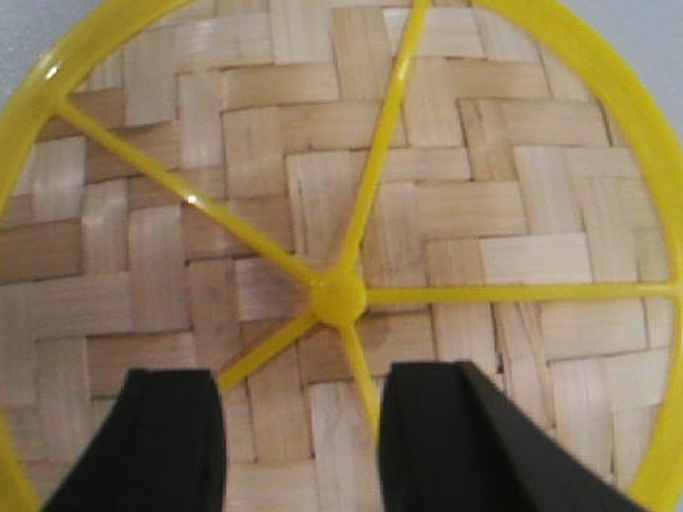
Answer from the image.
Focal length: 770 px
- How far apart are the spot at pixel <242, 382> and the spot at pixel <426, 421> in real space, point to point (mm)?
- About 107 mm, straight-line.
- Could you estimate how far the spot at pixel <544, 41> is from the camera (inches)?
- The spot at pixel <544, 41> sits about 9.1 in away.
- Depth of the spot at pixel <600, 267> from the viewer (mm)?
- About 220 mm.
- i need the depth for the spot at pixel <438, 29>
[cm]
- 22.4 cm.
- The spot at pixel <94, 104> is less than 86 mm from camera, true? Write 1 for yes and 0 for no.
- 0
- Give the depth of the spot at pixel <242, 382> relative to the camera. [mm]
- About 201 mm.
